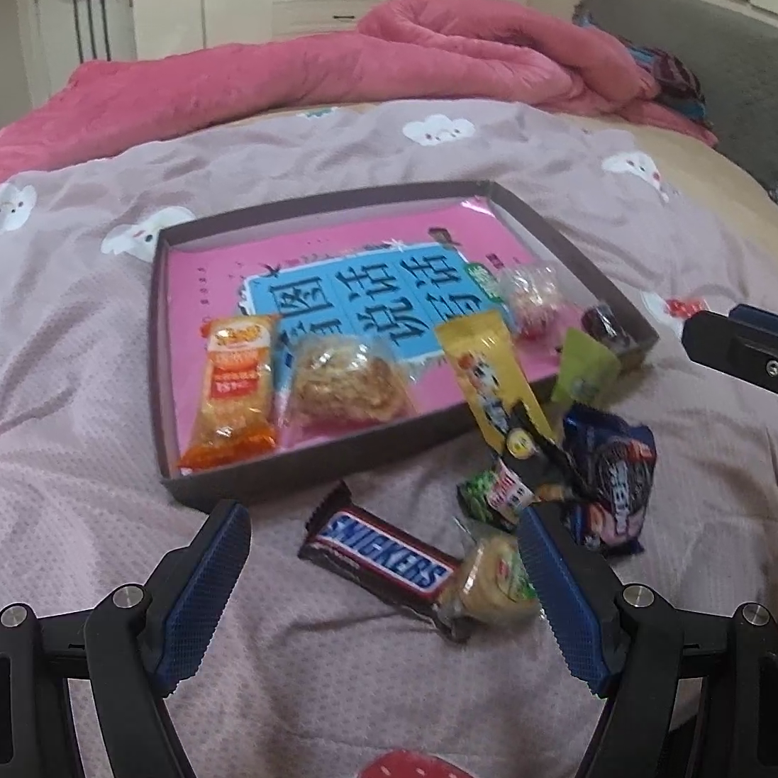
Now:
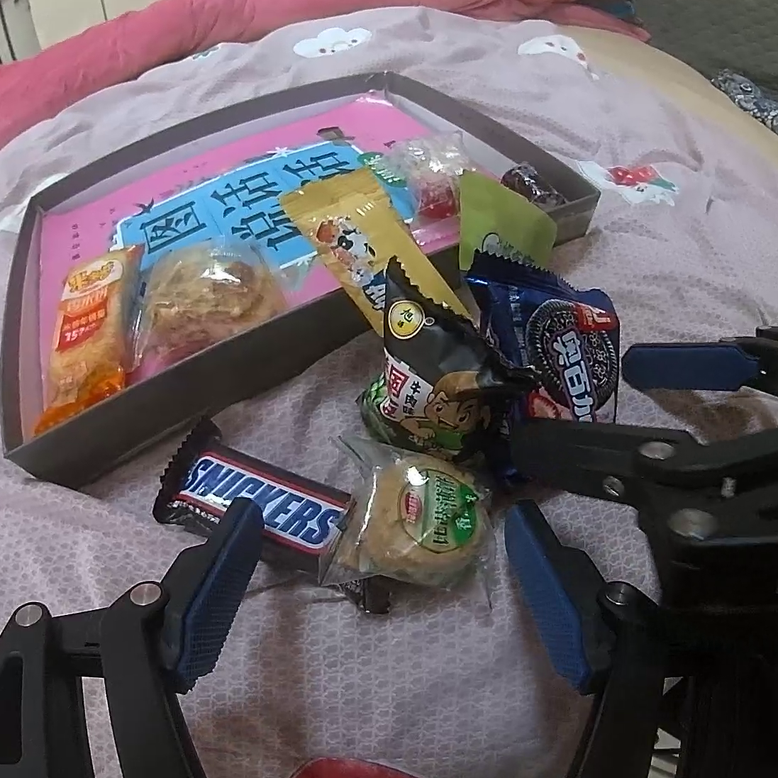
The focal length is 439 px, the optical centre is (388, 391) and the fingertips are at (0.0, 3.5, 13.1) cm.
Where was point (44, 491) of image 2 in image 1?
[191, 515]
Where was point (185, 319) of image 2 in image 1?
[331, 398]
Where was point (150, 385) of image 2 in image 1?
[307, 451]
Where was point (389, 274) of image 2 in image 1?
[513, 409]
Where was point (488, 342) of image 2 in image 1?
[572, 467]
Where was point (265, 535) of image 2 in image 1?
[387, 577]
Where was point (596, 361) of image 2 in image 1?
[636, 483]
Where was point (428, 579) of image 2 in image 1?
[501, 622]
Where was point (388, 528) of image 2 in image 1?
[486, 583]
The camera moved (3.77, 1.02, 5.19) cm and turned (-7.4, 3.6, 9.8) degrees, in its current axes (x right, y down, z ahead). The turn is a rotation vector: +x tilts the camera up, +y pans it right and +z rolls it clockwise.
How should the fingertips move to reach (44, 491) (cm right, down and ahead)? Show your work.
Same point in image 1: (191, 515)
Lens distortion: too large to triangulate
Estimated depth ≈ 12.1 cm
Right of the camera ≈ -12.6 cm
Down from the camera ≈ 3.6 cm
Offset = (right, down, depth) - fingertips = (-12.6, 3.6, 12.1) - (0.0, 3.5, 13.1) = (-12.6, 0.1, -1.0) cm
Between the fingers? no
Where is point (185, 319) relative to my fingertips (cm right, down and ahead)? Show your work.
Same point in image 1: (331, 398)
Lens distortion: too large to triangulate
Estimated depth ≈ 15.7 cm
Right of the camera ≈ -7.9 cm
Down from the camera ≈ -2.8 cm
Offset = (right, down, depth) - fingertips = (-7.9, -2.8, 15.7) - (0.0, 3.5, 13.1) = (-7.9, -6.3, 2.6) cm
Between the fingers? no
